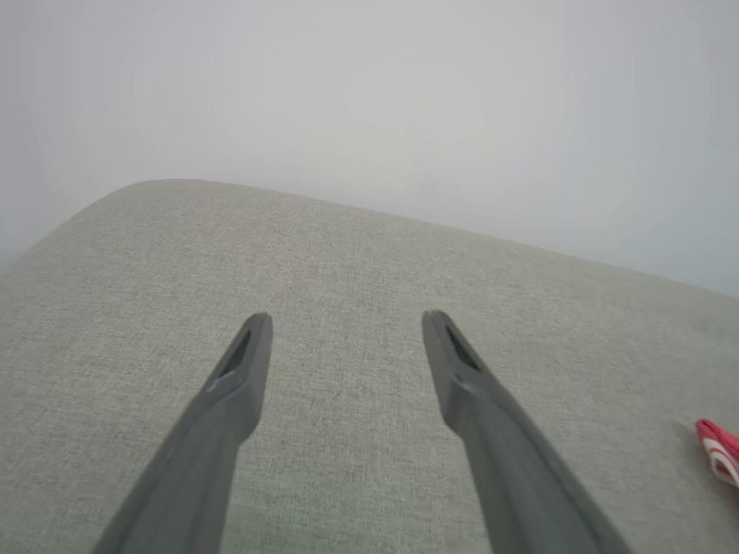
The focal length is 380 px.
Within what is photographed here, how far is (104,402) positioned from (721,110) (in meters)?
0.63

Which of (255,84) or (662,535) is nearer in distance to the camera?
(662,535)

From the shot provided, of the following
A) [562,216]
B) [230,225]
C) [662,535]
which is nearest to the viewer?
[662,535]

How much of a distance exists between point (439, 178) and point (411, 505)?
0.39 metres

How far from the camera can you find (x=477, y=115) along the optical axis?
43.6 cm

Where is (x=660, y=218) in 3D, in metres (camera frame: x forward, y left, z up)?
(0.511, -0.385, 0.078)

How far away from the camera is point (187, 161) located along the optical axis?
465mm

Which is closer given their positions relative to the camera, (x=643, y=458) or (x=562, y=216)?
(x=643, y=458)

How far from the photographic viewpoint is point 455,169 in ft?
1.56

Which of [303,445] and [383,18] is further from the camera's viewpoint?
[383,18]

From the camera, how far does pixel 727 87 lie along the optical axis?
40.8 cm

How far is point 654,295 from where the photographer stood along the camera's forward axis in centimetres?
32.8

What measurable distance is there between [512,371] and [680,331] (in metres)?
0.16

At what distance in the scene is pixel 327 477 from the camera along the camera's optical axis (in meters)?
0.17

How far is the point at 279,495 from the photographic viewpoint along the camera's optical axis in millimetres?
160

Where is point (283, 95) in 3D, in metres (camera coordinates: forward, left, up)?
(0.417, 0.097, 0.206)

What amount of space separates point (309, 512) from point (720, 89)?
22.38 inches

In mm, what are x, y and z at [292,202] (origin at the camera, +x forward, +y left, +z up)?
(352, 72, 70)

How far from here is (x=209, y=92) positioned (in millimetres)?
414

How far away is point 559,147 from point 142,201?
0.46m

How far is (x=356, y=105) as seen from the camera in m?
0.43

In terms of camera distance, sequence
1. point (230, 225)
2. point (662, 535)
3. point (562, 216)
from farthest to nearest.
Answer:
point (562, 216), point (230, 225), point (662, 535)
